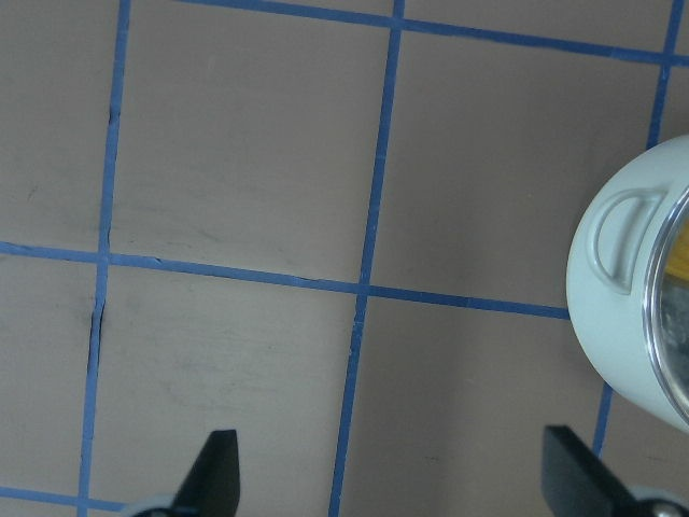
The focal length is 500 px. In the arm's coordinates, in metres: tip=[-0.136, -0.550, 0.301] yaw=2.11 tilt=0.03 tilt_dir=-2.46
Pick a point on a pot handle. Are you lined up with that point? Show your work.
Pot handle: at (640, 218)
Where the gripper would land: (362, 298)
Error right in the image ≈ 0.193 m
Error up in the image ≈ 0.072 m
Image right, in the arm's axes = (cos(yaw), sin(yaw)) = (cos(2.11), sin(2.11)) = (-0.513, 0.858)
Image up, in the arm's axes = (-sin(yaw), cos(yaw)) = (-0.858, -0.513)
Move = error right × image right + error up × image up = 0.193 × (-0.513, 0.858) + 0.072 × (-0.858, -0.513) = (-0.161, 0.129) m
Target = tip + move = (-0.136, -0.550) + (-0.161, 0.129) = (-0.297, -0.421) m
Length of the move = √((-0.161)² + 0.129²) = 0.206 m
Lined up (within 0.02 m)? 0.206 ≥ 0.02, so no
